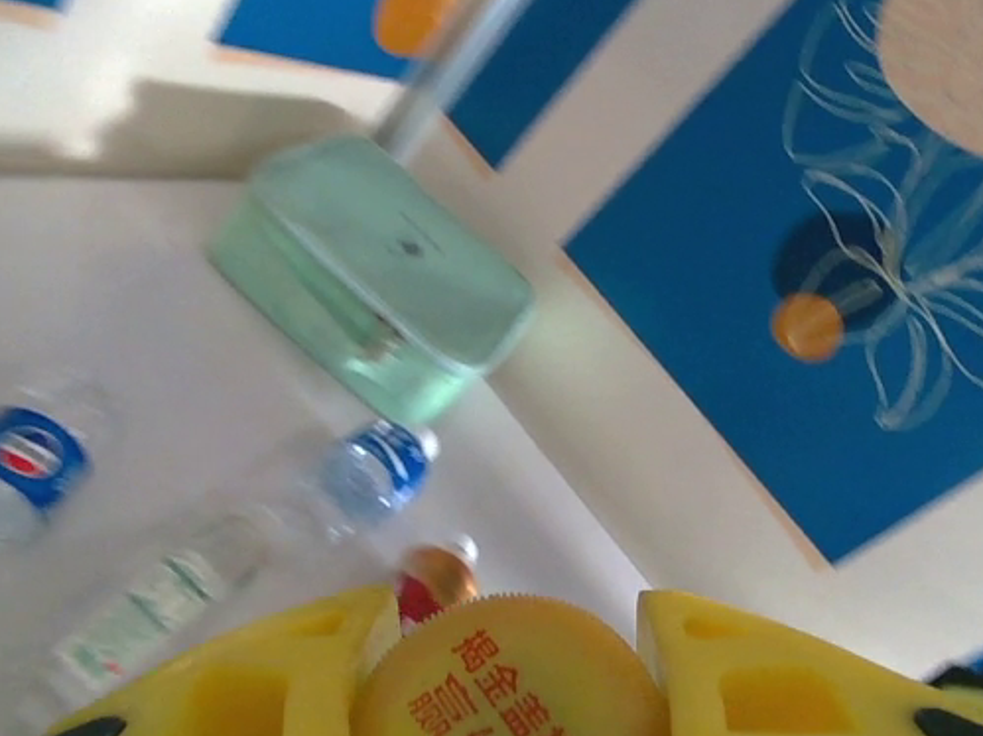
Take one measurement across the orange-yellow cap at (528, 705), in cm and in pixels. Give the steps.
Actual span: about 2.7 cm
Opposite edges: (355, 705), (664, 705)
Apparent span = 664 - 355 = 309 px
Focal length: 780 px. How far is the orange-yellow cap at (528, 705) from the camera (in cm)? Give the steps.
Distance from the camera = focal length * actual span / apparent span = 780 * 2.7 / 309 = 6.8 cm
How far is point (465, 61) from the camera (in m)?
0.839
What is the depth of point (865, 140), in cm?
66.2
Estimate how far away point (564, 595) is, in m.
0.659
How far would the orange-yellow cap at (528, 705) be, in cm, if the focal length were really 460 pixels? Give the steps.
Distance from the camera = focal length * actual span / apparent span = 460 * 2.7 / 309 = 4.0 cm
